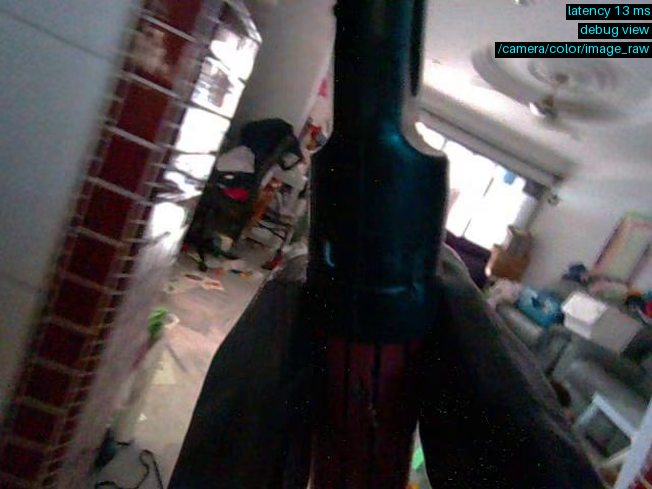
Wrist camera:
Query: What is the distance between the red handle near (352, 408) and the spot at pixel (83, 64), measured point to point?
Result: 38.4cm
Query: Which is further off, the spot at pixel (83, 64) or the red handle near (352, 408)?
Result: The spot at pixel (83, 64)
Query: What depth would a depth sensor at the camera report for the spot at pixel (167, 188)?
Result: 39.5cm
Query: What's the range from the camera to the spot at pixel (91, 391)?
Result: 43.2cm
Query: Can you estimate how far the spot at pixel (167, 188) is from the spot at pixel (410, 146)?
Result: 37.5cm
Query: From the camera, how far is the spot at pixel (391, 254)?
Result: 6.3cm
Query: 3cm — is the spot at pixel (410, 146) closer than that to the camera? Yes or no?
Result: No
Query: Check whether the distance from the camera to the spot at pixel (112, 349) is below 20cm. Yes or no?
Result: No
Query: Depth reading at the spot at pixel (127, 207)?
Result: 37.1cm
